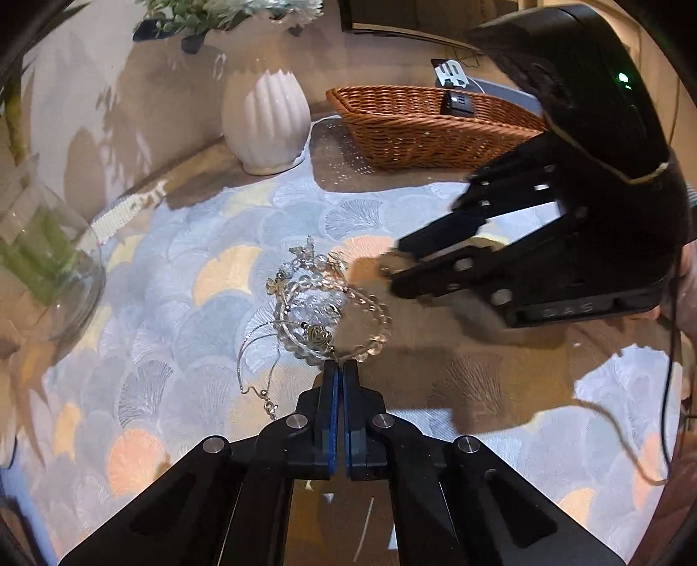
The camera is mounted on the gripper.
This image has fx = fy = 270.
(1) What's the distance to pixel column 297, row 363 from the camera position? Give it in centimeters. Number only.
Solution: 13.5
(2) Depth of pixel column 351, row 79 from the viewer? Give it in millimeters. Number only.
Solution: 372
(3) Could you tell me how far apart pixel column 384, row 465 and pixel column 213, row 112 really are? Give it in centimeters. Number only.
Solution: 40.0
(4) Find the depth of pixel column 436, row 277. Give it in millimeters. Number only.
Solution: 126
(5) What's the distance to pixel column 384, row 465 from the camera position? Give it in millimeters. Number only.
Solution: 68
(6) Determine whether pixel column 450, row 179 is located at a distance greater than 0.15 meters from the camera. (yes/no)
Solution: yes
